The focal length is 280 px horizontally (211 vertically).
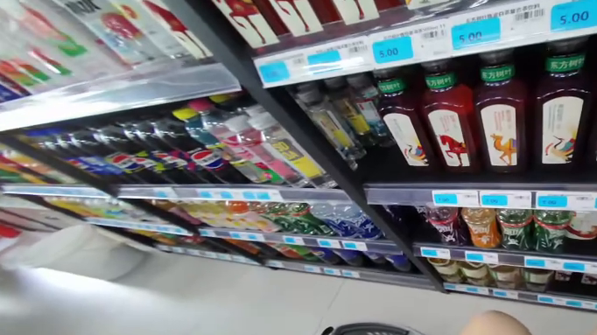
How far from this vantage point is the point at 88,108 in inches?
26.63

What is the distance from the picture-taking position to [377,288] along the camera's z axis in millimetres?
1107

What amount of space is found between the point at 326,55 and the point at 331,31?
2.7 centimetres

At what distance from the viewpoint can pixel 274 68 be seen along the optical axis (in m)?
0.379

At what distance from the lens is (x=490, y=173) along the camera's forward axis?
16.05 inches

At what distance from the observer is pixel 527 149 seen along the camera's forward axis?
0.326 m

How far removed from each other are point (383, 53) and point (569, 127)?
257 millimetres

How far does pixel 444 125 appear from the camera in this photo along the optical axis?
371 millimetres

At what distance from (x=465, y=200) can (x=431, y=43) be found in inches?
11.60

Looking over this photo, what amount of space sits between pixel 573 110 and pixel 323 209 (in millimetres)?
591

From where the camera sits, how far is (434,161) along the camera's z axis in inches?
17.56

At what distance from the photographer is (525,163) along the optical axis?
1.136 feet

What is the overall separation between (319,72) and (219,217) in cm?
86.9

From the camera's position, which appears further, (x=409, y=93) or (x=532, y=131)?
(x=409, y=93)

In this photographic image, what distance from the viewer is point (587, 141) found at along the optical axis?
270 mm

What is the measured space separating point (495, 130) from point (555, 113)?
3.11 inches

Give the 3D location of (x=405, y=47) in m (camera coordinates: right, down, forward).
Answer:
(0.094, -0.150, 0.264)

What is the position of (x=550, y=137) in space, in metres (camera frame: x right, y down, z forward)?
(0.316, -0.063, 0.286)

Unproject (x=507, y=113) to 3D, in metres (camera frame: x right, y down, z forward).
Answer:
(0.249, -0.100, 0.298)
